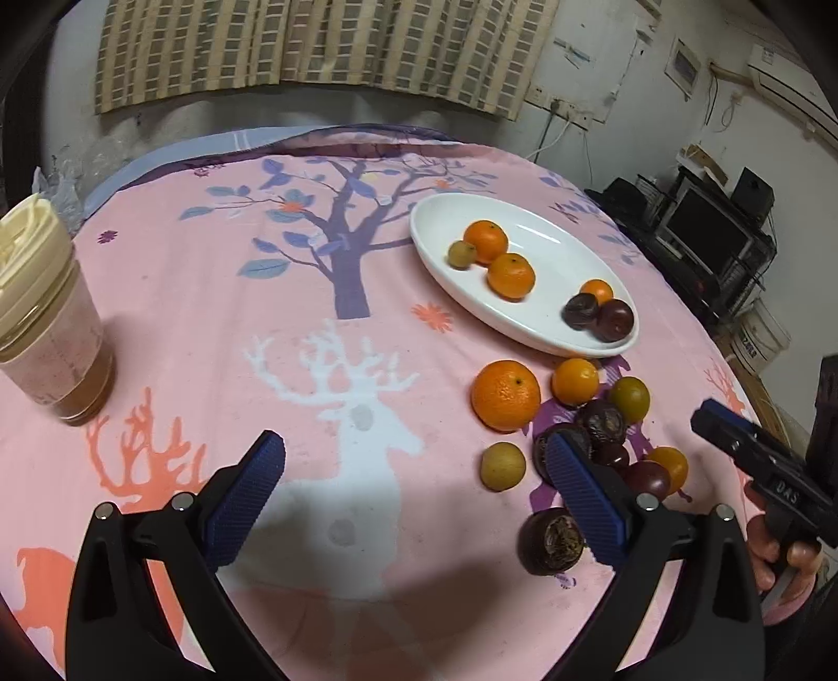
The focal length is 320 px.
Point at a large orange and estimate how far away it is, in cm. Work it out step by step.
Location: (504, 391)
Edge pixels: (481, 420), (530, 371)
Apparent span = sqrt((530 - 481)^2 + (420 - 371)^2) = 69 px
Physical span: about 4.2 cm
Distance from the camera = focal length * physical span / apparent span = 320 * 4.2 / 69 = 19.5 cm
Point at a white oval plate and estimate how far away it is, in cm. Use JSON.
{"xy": [563, 263], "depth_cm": 36.8}
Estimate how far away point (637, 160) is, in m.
1.068
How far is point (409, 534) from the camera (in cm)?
14.0
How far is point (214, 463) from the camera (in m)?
0.134
